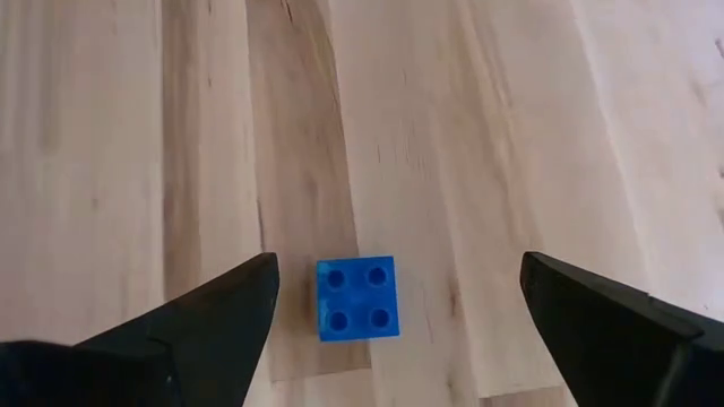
(1) Tell me the sideways distance I'd have to cover to line up with the small blue block. Measure in inches.
Solution: left: 0.6
(2) Using the camera on my hand, how far up or down is the small blue block from where I point (inches)?
Solution: down: 1.1
(3) How far does the arm still need to advance before the fingertips are even with the small blue block (inches)? Just the number.
Solution: 1.0
